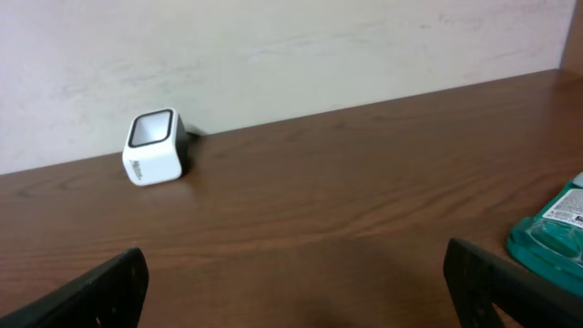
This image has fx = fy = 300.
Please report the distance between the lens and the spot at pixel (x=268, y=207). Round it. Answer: I'd estimate 39 cm.
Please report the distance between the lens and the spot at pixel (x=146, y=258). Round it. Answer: I'd estimate 35 cm.
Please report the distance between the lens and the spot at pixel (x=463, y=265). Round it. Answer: I'd estimate 8 cm.
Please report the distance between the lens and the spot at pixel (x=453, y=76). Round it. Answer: I'd estimate 59 cm.
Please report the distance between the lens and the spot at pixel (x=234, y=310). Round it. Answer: I'd estimate 27 cm.
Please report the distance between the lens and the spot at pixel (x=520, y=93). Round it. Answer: I'd estimate 53 cm.
